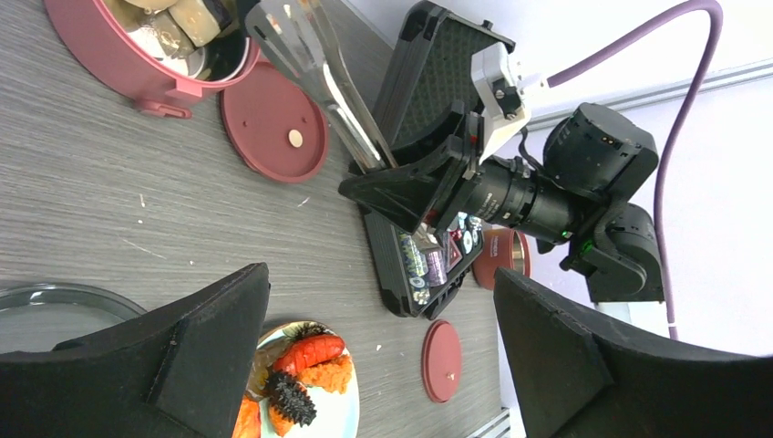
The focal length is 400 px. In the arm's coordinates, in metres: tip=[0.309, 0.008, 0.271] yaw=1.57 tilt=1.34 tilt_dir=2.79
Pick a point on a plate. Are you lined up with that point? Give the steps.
Plate: at (336, 422)
Going straight down, the gripper lands at: (103, 300)
Gap right in the image ~ 0.262 m
Gap up in the image ~ -0.124 m
Image right, in the arm's axes = (cos(yaw), sin(yaw)) = (cos(1.57), sin(1.57)) = (0.001, 1.000)
Image up, in the arm's axes = (-sin(yaw), cos(yaw)) = (-1.000, 0.001)
Move = gap right * image right + gap up * image up = 0.262 * (0.001, 1.000) + (-0.124) * (-1.000, 0.001) = (0.124, 0.262) m
Target = tip + move = (0.309, 0.008) + (0.124, 0.262) = (0.433, 0.270) m
Length of the move = sqrt(0.124**2 + 0.262**2) = 0.290 m
Lined up (within 0.02 m)? 0.290 >= 0.02, so no
